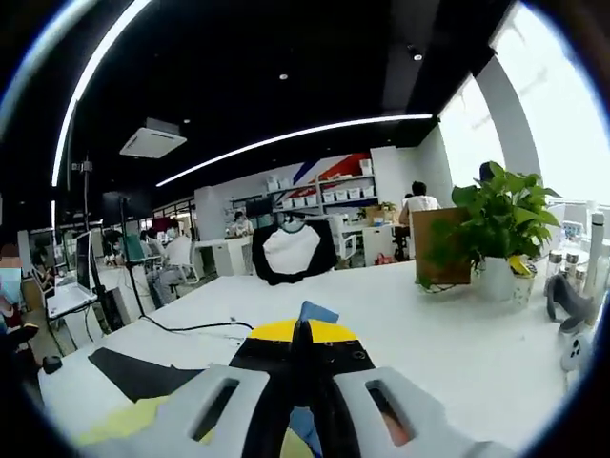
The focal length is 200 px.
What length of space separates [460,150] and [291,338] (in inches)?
151.73

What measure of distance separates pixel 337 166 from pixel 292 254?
14.852 ft

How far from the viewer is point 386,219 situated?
2702mm

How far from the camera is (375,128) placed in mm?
4038

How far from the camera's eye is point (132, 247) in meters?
1.374

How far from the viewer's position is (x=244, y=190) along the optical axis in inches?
230.10

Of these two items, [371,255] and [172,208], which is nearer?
[371,255]

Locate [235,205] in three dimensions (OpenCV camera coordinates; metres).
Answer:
(-2.044, -0.696, 5.899)

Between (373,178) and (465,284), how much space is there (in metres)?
4.574

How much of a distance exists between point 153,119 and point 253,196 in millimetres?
3874

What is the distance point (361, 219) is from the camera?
3.194m

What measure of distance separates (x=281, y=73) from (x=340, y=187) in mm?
3467

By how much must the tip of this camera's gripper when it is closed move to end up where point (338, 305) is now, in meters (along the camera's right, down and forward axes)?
(0.100, 0.184, 0.457)

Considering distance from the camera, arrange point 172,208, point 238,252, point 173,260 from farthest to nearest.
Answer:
point 172,208 > point 238,252 > point 173,260

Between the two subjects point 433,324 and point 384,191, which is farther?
point 384,191

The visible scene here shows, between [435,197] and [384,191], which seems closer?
[435,197]

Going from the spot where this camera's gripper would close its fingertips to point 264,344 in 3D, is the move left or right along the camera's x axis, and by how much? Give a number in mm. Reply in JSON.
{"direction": "left", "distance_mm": 28}

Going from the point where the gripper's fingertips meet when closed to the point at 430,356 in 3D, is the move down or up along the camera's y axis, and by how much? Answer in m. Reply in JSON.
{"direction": "down", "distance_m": 0.187}

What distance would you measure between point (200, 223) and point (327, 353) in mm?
7065

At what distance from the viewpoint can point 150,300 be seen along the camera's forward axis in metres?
1.696

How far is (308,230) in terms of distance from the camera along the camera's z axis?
3.597 feet

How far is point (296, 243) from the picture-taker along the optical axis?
109.2cm

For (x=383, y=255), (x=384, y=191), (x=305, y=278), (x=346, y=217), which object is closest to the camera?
(x=305, y=278)

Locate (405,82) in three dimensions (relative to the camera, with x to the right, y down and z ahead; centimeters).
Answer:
(151.8, -215.5, 210.0)

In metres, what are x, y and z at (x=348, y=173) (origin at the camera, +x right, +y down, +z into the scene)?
(1.178, -1.429, 4.991)

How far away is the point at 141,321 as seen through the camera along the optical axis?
0.513 meters

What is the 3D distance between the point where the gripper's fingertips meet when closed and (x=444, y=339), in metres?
0.376
